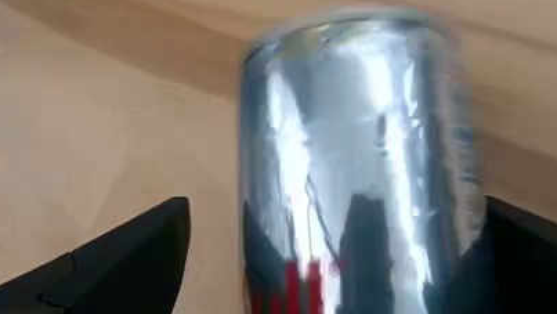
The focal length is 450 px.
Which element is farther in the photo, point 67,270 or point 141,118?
point 141,118

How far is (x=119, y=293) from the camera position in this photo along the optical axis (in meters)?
0.07

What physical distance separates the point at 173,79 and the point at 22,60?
0.344ft

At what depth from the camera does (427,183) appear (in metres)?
0.08

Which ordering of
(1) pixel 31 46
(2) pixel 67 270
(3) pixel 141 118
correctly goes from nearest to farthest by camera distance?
(2) pixel 67 270
(3) pixel 141 118
(1) pixel 31 46

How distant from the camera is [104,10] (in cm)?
20.8

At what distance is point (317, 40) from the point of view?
0.294 feet

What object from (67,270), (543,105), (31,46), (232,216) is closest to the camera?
(67,270)

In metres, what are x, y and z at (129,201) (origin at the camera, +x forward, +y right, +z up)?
(0.176, -0.058, -0.017)

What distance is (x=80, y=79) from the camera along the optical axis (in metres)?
0.21

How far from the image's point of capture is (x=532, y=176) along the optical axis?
114 mm

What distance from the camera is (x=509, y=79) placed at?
120 mm

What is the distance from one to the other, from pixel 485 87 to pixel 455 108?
40mm

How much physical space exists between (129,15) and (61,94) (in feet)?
0.16

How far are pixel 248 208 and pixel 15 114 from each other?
0.18m

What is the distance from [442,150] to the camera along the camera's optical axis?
0.09 metres

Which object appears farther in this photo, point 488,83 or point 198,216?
point 198,216

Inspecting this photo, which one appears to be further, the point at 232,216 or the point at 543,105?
the point at 232,216

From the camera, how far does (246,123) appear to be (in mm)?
97

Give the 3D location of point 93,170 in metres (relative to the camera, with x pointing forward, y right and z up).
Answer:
(0.189, -0.077, -0.006)

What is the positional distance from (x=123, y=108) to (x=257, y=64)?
110 millimetres

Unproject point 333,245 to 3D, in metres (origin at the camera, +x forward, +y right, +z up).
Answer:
(0.083, 0.010, -0.016)

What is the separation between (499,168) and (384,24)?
0.184 feet
